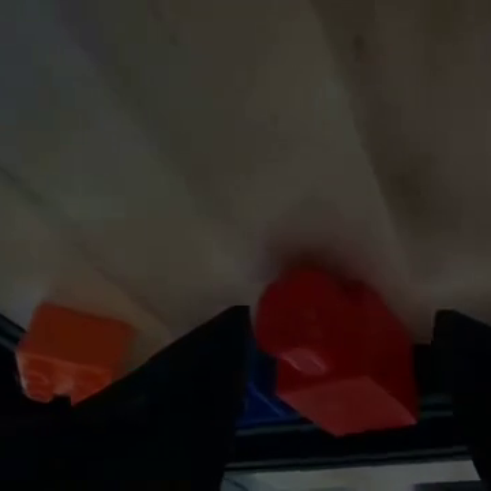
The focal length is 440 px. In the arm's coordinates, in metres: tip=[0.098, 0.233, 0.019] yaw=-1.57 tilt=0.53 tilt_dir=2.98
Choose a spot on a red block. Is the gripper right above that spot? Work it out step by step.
Red block: at (329, 329)
Where the gripper would land: (349, 250)
Gap right in the image ≈ -0.004 m
Gap up in the image ≈ -0.007 m
Image right, in the arm's axes = (cos(yaw), sin(yaw)) = (cos(-1.57), sin(-1.57)) = (0.001, -1.000)
Image up, in the arm's axes = (-sin(yaw), cos(yaw)) = (1.000, 0.001)
Move = gap right * image right + gap up * image up = -0.004 * (0.001, -1.000) + (-0.007) * (1.000, 0.001) = (-0.007, 0.004) m
Goal = tip + move = (0.098, 0.233) + (-0.007, 0.004) = (0.091, 0.237) m
Length of the move = sqrt((-0.007)^2 + 0.004^2) = 0.008 m
Lined up (within 0.02 m)? 0.008 < 0.02, so yes
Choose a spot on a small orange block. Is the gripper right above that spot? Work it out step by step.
Small orange block: at (71, 349)
Where the gripper would land: (349, 250)
Gap right in the image ≈ -0.092 m
Gap up in the image ≈ -0.045 m
Image right, in the arm's axes = (cos(yaw), sin(yaw)) = (cos(-1.57), sin(-1.57)) = (0.001, -1.000)
Image up, in the arm's axes = (-sin(yaw), cos(yaw)) = (1.000, 0.001)
Move = gap right * image right + gap up * image up = -0.092 * (0.001, -1.000) + (-0.045) * (1.000, 0.001) = (-0.045, 0.092) m
Goal = tip + move = (0.098, 0.233) + (-0.045, 0.092) = (0.053, 0.325) m
Length of the move = sqrt((-0.045)^2 + 0.092^2) = 0.102 m
Lined up (within 0.02 m)? 0.102 >= 0.02, so no
